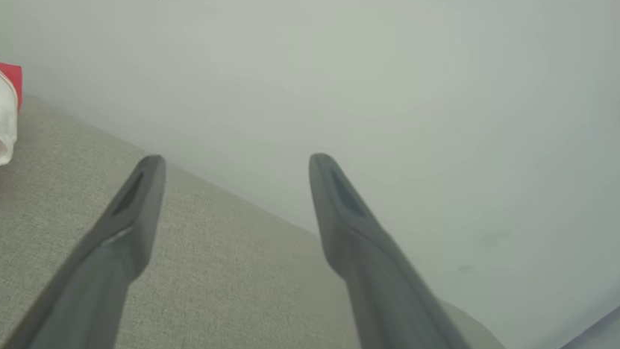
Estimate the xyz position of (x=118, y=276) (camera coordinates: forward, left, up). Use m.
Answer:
(0.071, 0.039, -0.021)

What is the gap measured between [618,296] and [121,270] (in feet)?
4.569

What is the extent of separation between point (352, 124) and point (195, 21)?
1.055ft

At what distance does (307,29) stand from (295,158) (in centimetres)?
22.9

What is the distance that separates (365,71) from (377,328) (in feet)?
1.955

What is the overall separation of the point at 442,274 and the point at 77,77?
859 mm

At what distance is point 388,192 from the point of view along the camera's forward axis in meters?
0.757

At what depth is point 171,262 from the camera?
1.032 feet

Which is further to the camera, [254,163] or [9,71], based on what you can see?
[254,163]

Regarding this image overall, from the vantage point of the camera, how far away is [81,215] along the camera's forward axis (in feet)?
0.938

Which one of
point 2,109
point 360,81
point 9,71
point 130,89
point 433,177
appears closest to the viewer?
point 2,109

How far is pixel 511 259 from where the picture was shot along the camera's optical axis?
933 mm

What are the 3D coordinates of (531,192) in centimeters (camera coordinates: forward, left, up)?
(84.0, -46.1, -3.4)

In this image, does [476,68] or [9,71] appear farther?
[476,68]

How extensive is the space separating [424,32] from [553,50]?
0.834ft

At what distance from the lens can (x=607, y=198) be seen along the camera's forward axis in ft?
2.973

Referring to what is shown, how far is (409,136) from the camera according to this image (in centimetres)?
70.5

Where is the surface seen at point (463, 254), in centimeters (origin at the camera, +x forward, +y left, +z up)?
(88.9, -33.8, -17.6)

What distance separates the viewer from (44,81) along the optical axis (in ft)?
1.651

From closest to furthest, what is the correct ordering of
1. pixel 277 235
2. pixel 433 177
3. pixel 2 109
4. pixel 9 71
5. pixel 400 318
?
pixel 400 318 → pixel 2 109 → pixel 9 71 → pixel 277 235 → pixel 433 177

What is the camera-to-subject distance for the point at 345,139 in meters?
0.676

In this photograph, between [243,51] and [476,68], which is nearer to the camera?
[243,51]

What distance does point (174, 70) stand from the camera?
0.544 metres
